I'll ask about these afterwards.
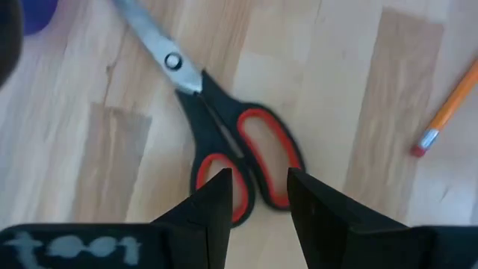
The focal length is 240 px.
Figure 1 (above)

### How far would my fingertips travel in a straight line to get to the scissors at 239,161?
From the fingertips, the distance to the scissors at 239,161 comes to 0.042m.

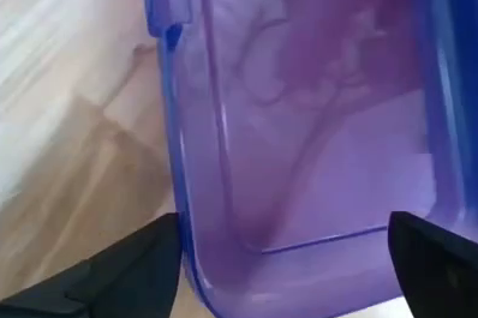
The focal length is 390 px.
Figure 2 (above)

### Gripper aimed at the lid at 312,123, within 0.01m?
Nope.

